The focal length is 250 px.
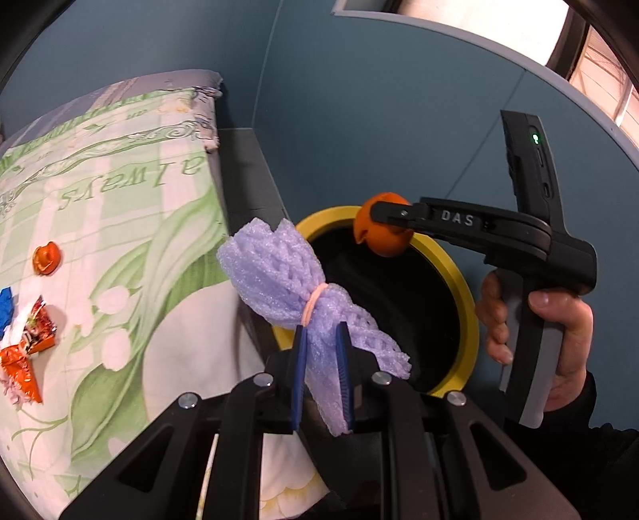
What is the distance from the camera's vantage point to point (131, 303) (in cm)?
23.6

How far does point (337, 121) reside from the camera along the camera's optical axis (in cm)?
61.3

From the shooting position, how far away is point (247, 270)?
0.140 m

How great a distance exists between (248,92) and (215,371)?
1.683m

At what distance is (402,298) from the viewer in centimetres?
39.4

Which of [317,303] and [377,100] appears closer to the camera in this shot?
[317,303]

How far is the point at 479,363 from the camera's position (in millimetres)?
338

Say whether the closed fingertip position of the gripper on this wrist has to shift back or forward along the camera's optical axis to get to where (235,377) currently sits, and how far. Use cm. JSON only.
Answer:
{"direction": "forward", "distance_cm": 10.7}

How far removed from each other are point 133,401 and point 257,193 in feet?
3.513

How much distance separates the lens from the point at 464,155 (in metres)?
0.315

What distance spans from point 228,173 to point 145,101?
0.660 meters

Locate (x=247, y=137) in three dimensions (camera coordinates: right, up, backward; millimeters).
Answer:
(-477, 890, -1409)

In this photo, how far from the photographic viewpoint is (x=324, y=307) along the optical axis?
0.133 meters

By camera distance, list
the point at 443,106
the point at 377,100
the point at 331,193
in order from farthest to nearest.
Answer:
the point at 331,193 > the point at 377,100 > the point at 443,106

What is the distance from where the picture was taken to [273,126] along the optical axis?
109.3cm

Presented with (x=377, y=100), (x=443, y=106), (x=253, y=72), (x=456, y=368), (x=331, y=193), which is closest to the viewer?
(x=456, y=368)

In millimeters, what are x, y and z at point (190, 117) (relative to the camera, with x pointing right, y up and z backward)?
(-352, 420, -502)

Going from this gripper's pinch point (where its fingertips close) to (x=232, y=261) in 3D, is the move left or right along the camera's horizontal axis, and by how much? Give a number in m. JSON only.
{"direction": "left", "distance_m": 0.052}

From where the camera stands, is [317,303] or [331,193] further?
[331,193]

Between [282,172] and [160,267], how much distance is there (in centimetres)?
91.6

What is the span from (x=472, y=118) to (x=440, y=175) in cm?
12.3

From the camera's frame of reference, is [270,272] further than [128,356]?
No

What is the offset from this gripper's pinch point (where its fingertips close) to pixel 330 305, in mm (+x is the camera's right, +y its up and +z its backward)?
(6, 17, -4)

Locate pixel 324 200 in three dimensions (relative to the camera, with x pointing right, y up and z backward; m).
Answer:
(0.016, 0.227, -0.755)

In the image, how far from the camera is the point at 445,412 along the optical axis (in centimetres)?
6.0

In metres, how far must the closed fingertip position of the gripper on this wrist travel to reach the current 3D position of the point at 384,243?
0.116

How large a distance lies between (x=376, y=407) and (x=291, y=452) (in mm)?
234
